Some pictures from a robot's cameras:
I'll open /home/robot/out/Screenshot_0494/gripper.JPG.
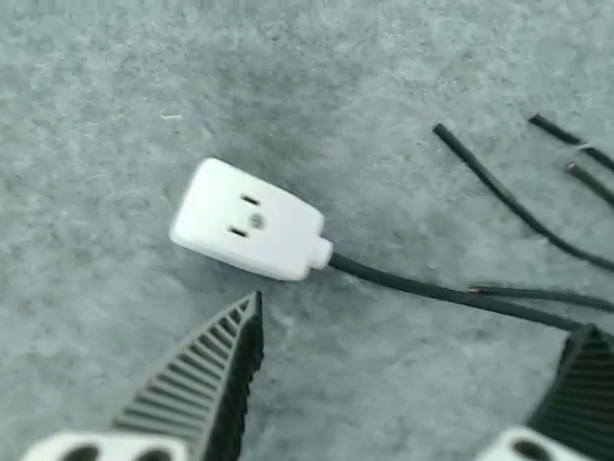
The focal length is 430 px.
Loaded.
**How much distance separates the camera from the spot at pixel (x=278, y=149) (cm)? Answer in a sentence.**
The spot at pixel (x=278, y=149) lies at roughly 18.8 centimetres from the camera.

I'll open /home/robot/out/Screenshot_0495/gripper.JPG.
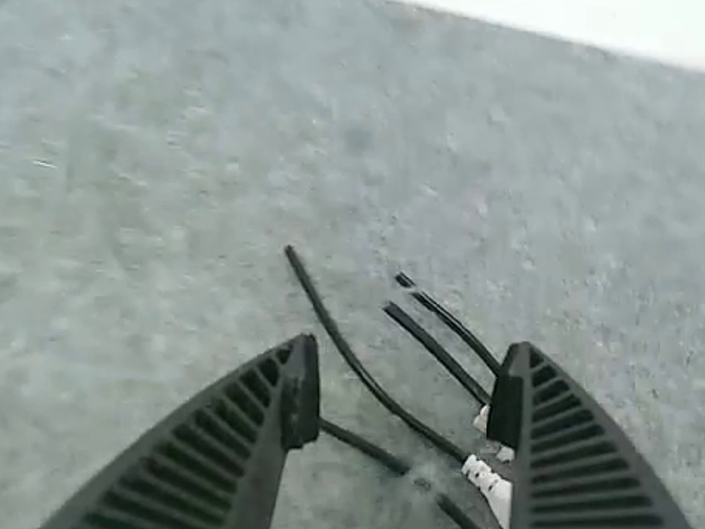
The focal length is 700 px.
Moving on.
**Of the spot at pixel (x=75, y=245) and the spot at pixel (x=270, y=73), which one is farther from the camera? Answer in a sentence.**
Comparing the spot at pixel (x=270, y=73) with the spot at pixel (x=75, y=245), the object at greater depth is the spot at pixel (x=270, y=73).

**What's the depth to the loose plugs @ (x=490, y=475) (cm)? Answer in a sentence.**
The distance from the camera to the loose plugs @ (x=490, y=475) is 29.6 centimetres.

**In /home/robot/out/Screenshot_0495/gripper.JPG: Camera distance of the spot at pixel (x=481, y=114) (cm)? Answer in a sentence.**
The distance from the camera to the spot at pixel (x=481, y=114) is 42.1 centimetres.

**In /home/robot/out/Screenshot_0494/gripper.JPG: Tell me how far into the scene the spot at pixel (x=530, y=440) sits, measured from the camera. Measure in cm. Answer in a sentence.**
The distance from the camera to the spot at pixel (x=530, y=440) is 7.0 centimetres.

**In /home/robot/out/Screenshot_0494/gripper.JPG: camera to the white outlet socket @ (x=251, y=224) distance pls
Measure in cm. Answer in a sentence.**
The camera sees the white outlet socket @ (x=251, y=224) at a depth of 15.4 centimetres.

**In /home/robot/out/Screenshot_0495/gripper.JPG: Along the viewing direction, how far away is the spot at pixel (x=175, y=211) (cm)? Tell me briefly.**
The depth of the spot at pixel (x=175, y=211) is 32.5 centimetres.

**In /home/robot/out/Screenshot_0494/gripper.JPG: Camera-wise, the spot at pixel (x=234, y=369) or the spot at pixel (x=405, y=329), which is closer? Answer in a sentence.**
Between the spot at pixel (x=234, y=369) and the spot at pixel (x=405, y=329), the one closer to the camera is the spot at pixel (x=234, y=369).

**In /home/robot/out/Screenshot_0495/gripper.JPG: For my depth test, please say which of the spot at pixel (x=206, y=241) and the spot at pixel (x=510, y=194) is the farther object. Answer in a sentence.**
Between the spot at pixel (x=206, y=241) and the spot at pixel (x=510, y=194), the object deeper in the scene is the spot at pixel (x=510, y=194).

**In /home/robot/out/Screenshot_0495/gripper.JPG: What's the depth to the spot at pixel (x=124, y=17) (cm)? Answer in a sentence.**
The spot at pixel (x=124, y=17) lies at roughly 38.3 centimetres from the camera.

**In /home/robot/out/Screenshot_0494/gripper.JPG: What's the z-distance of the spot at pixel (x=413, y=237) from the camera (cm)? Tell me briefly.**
The spot at pixel (x=413, y=237) sits 19.3 centimetres from the camera.

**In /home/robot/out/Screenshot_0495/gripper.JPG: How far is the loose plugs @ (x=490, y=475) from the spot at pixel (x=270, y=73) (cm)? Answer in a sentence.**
In the real scene, the loose plugs @ (x=490, y=475) and the spot at pixel (x=270, y=73) are separated by 24.1 centimetres, point to point.

